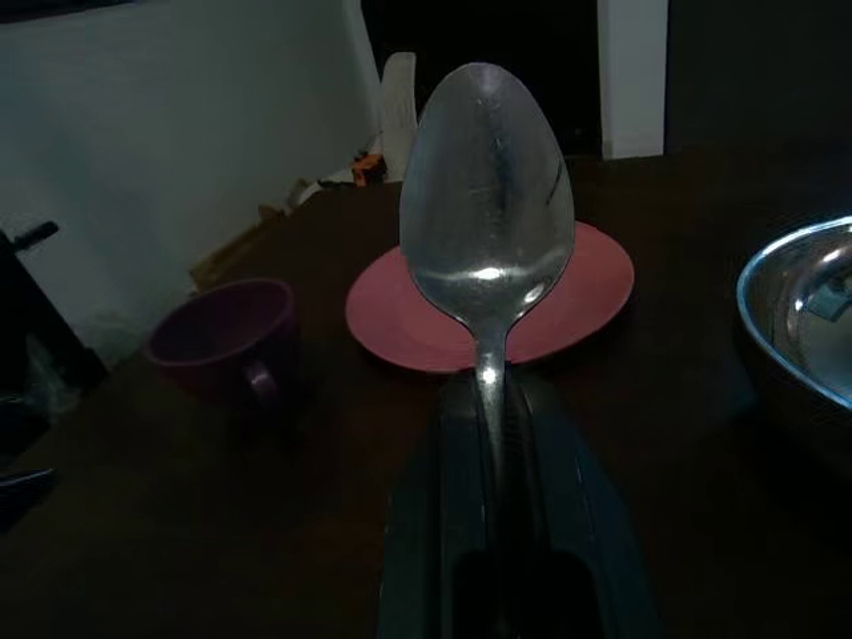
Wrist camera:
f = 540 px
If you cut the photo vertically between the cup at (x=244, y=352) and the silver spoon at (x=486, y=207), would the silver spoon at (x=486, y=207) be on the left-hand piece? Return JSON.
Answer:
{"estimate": "no"}
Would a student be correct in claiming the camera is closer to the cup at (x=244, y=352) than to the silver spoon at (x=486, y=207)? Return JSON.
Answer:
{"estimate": "no"}
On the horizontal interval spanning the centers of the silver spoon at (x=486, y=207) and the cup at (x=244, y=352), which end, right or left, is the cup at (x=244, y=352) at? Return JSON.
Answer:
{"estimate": "left"}
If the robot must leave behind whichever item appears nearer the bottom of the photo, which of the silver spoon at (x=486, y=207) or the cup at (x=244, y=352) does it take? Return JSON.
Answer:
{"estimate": "the silver spoon"}
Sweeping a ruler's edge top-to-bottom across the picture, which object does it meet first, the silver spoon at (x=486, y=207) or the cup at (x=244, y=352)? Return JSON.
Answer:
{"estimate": "the silver spoon"}
